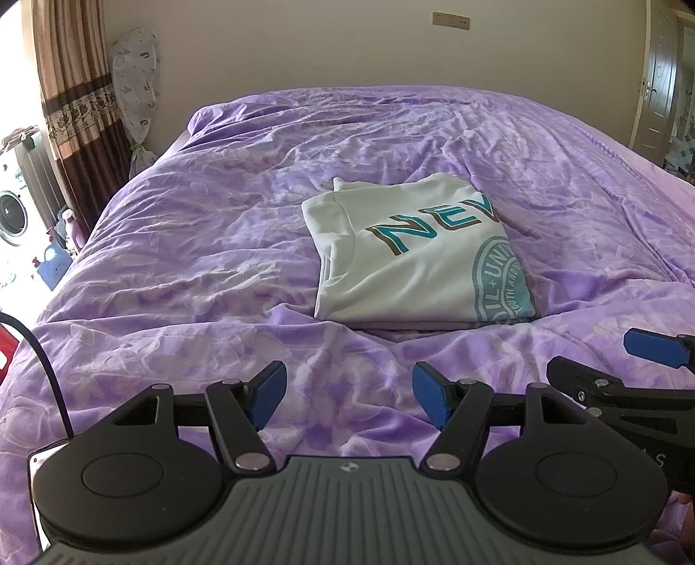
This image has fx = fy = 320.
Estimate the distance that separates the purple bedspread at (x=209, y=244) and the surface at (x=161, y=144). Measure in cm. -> ~194.2 cm
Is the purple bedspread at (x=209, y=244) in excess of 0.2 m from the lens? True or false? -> true
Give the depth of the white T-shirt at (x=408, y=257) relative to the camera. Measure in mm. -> ~353 mm
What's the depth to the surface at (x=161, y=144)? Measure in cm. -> ~175.8 cm
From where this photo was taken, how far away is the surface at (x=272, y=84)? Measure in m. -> ~1.641 m
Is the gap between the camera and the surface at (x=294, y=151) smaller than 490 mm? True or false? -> false
